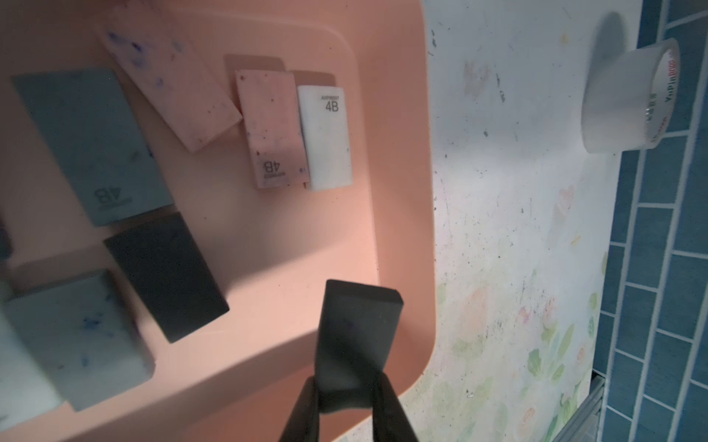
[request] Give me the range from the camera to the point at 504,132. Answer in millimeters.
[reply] Somewhere near 204 mm.
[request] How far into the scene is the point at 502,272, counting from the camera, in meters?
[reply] Close to 0.239 m.
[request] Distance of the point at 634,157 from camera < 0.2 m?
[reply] No
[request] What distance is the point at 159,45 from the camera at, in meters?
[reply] Looks like 0.083 m.
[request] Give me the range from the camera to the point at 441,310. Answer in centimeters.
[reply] Looks like 20.4 cm.
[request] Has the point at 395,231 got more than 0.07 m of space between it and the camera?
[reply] Yes
